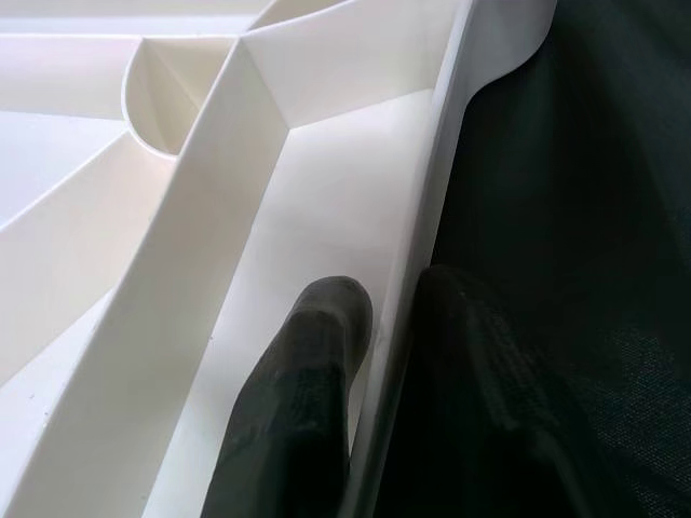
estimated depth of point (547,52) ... 132 millimetres
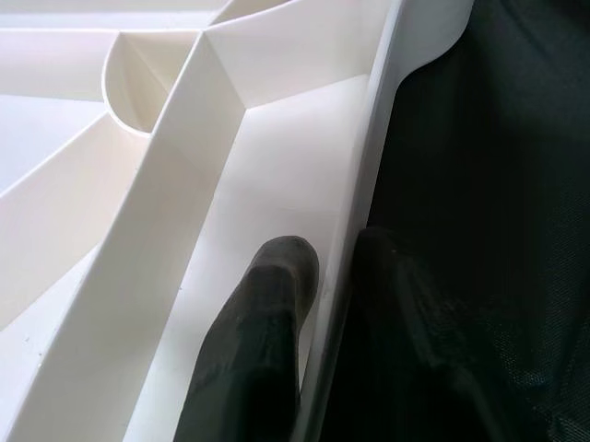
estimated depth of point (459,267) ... 98 millimetres
